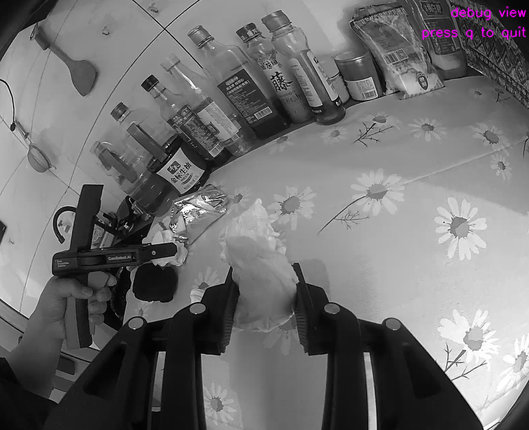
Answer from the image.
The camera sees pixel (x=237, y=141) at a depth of 371 millimeters.
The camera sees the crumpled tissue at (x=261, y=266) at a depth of 107 millimeters.
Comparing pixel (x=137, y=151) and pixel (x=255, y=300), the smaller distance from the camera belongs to pixel (x=255, y=300).
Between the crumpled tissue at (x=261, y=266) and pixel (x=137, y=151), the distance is 439 millimeters.
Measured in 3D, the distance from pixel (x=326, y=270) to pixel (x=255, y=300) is 101 millimeters.
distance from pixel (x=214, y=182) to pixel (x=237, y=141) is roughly 95 millimeters
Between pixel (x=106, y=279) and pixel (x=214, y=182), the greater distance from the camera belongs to pixel (x=214, y=182).
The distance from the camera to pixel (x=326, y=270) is 183 millimeters.
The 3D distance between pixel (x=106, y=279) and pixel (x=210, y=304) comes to 204 millimeters.
